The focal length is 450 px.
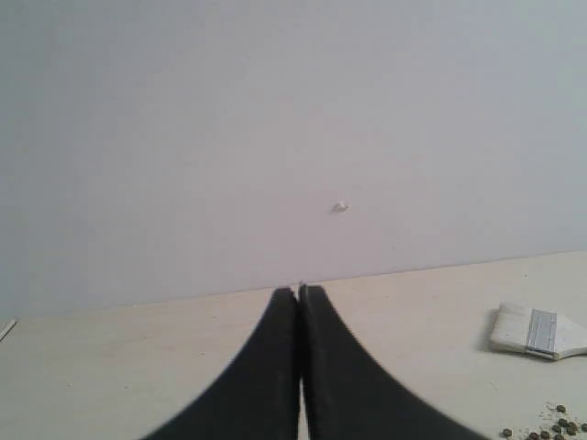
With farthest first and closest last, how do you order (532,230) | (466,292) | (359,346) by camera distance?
(532,230) > (466,292) > (359,346)

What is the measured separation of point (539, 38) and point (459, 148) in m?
0.18

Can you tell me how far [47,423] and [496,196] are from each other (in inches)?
26.28

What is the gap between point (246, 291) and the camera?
2.377 ft

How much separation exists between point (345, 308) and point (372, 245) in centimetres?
12.0

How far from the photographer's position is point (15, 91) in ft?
1.93

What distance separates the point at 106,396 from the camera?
0.52 metres

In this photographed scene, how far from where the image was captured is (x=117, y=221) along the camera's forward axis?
2.176 ft

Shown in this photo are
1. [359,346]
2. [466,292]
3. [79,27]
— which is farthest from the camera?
[466,292]

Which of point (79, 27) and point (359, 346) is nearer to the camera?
point (359, 346)

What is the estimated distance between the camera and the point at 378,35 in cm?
60.4

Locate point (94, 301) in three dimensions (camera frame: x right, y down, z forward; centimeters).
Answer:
(-30.6, 15.8, 70.6)

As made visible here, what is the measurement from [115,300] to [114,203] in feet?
0.53

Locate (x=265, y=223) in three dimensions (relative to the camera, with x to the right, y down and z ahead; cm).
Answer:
(-4.0, 3.6, 68.7)

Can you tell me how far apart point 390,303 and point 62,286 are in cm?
49.2

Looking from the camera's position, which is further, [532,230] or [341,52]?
[532,230]

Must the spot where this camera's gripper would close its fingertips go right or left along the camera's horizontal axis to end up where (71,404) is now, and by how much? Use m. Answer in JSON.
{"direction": "left", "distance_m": 0.249}

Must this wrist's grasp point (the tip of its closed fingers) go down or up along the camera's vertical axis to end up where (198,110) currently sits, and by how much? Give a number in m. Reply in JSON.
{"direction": "up", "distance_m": 0.154}

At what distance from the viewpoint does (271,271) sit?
717 mm

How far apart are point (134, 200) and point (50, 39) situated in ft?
0.75

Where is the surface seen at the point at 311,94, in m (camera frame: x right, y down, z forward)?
(0.027, -0.145, 0.624)

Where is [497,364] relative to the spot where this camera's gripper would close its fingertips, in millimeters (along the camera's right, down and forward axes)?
(229, 153, 392)

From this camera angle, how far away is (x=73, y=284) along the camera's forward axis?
0.69 m

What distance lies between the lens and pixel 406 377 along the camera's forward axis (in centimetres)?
50.4

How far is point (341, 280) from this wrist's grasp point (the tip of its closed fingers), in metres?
0.62

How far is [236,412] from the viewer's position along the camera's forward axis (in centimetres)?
6.6

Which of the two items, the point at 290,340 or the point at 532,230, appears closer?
the point at 290,340
